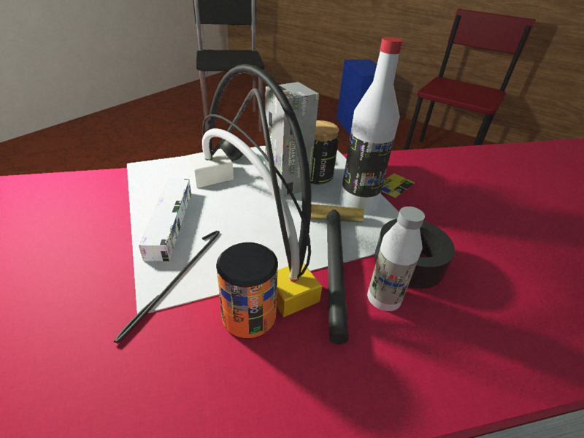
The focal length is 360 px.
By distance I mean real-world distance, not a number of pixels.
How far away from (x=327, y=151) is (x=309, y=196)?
0.832ft

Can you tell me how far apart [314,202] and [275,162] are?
110mm

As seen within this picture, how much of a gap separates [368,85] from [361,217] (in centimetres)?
197.2

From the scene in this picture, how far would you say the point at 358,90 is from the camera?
7.962 ft

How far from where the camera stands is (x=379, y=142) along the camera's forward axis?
1.952 ft

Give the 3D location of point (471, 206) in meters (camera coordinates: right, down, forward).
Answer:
(0.370, -0.025, 0.733)

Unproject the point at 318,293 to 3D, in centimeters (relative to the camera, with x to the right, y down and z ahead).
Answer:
(3.7, 10.4, 50.1)

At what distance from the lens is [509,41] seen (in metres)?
2.052

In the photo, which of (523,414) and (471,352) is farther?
(471,352)

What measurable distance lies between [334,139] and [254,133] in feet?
6.467

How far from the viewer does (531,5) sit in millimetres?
2184

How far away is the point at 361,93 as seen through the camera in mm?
2399

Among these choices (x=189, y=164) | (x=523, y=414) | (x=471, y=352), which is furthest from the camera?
(x=189, y=164)

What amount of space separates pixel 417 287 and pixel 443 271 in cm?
4.5

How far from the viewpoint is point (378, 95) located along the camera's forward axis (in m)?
0.564

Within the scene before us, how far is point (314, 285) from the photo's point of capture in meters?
0.494

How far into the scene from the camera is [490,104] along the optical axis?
1.995 m

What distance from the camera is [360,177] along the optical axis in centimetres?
64.1

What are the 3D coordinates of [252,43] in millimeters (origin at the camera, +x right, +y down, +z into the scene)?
(-283, -1274, 2585)

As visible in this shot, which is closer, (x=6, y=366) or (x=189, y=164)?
(x=6, y=366)

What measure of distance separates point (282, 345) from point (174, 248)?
0.250 m

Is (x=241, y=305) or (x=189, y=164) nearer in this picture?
(x=241, y=305)

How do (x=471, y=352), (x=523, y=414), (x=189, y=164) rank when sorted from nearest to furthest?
1. (x=523, y=414)
2. (x=471, y=352)
3. (x=189, y=164)
